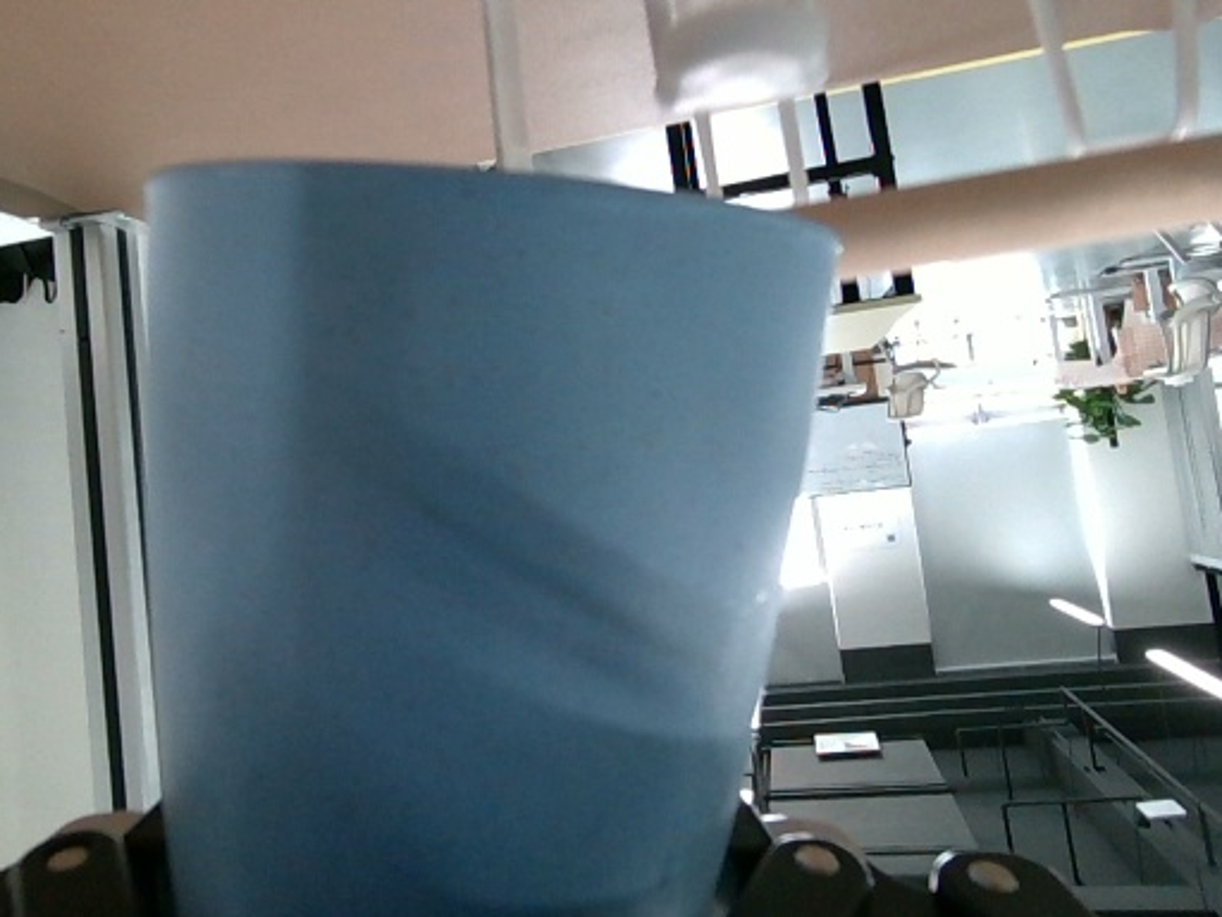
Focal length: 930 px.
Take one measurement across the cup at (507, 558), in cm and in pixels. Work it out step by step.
Physical size ≈ 7.8 cm
Edge pixels: (151, 558), (779, 558)
Size in pixels = 779 − 151 = 628 px
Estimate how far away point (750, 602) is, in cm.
11.3
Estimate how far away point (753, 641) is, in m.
0.12
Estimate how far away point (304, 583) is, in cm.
10.2
